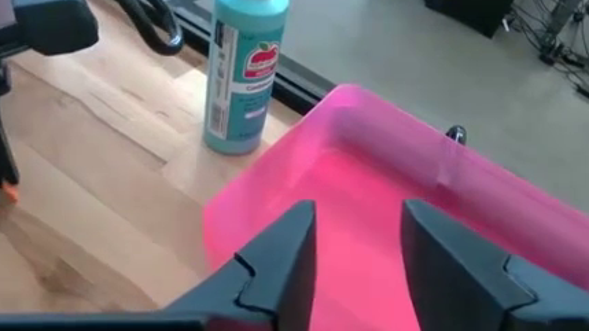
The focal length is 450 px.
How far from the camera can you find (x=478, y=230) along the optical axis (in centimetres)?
36.4

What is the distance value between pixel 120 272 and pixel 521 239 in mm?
298

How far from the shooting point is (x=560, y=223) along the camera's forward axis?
0.326 metres

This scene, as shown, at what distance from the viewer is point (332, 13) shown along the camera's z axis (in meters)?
2.300

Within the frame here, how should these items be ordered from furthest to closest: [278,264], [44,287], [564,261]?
1. [564,261]
2. [44,287]
3. [278,264]

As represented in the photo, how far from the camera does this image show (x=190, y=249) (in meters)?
0.314

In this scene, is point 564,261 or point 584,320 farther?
point 564,261

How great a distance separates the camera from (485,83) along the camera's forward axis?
2.134 meters

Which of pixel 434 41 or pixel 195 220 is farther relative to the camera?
pixel 434 41

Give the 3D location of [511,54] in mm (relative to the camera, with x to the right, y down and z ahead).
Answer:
(1218, -623, 2389)

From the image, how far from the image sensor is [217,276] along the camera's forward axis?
0.069 meters

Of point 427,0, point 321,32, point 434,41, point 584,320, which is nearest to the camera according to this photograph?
point 584,320

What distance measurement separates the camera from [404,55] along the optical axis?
216.9 centimetres

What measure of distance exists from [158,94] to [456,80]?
6.426ft

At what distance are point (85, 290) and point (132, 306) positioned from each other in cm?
3.0

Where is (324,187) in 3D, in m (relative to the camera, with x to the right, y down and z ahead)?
(0.026, 0.018, 0.373)

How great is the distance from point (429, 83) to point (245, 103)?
6.127ft

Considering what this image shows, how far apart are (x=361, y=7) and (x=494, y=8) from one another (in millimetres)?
743

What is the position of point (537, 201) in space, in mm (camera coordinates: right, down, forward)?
(186, 27, 329)

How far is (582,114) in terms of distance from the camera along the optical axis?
2122mm

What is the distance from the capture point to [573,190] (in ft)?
5.682

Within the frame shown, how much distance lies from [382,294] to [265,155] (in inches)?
5.07

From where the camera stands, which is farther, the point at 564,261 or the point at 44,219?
the point at 564,261
